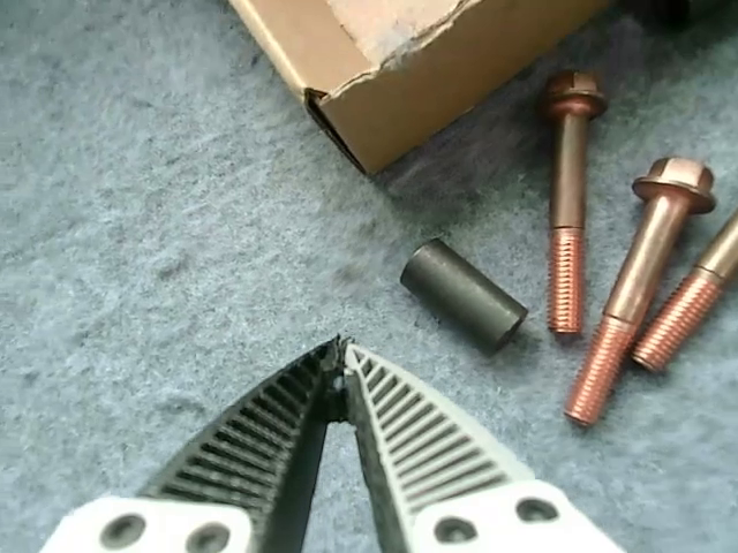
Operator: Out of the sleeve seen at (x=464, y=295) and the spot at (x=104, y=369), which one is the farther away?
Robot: spot at (x=104, y=369)
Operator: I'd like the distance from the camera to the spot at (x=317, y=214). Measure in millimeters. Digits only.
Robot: 177
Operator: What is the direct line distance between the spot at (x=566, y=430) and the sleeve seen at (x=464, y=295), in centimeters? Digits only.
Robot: 4.6
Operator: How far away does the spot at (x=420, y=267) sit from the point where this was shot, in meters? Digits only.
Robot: 0.148
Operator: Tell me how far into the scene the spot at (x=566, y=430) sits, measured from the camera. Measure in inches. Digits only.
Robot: 5.6
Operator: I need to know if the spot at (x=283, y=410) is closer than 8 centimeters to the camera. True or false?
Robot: False
